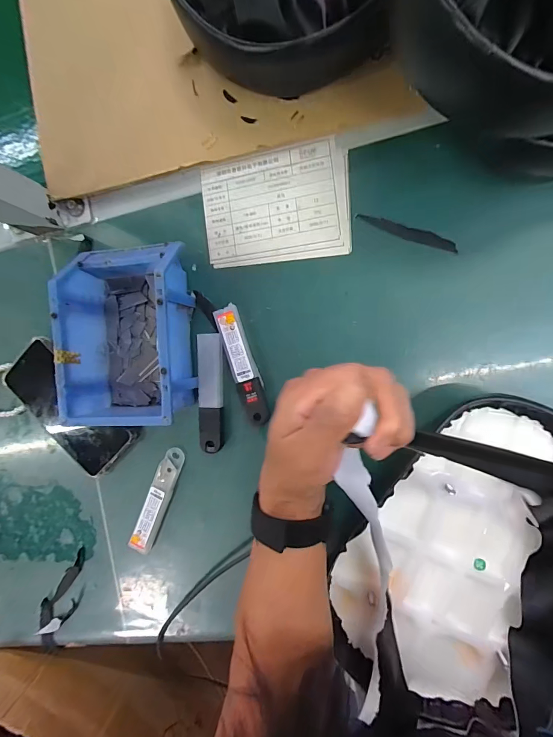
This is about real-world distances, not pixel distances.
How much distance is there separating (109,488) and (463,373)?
0.411m

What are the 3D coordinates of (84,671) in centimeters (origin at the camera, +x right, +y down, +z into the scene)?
(-24.7, 39.0, 46.7)

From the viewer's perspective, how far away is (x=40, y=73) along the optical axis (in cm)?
37.8

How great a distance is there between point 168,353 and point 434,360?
257 millimetres

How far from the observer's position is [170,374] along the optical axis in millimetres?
337

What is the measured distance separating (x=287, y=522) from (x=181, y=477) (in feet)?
0.672

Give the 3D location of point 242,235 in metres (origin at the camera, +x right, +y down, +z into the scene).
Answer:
(-0.036, -0.142, 0.385)

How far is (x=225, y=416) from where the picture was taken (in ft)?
1.311

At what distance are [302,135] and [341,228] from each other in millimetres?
101

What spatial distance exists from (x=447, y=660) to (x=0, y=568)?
0.530m

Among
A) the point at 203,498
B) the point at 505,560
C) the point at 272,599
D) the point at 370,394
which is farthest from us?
the point at 203,498

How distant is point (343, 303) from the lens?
0.371 metres

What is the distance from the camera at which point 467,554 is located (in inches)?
12.28

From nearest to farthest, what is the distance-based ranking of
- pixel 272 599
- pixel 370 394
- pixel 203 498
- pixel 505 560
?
pixel 370 394
pixel 272 599
pixel 505 560
pixel 203 498

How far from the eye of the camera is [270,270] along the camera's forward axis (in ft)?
1.255

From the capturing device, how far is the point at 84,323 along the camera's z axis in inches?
14.88

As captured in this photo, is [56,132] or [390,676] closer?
[390,676]

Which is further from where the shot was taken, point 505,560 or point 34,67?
point 34,67

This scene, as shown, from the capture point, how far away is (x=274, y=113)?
36.1 centimetres

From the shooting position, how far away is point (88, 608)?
0.451 metres

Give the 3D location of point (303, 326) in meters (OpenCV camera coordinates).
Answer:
(0.029, -0.044, 0.379)

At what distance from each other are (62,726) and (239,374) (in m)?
0.465

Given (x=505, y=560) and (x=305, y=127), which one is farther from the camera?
(x=305, y=127)
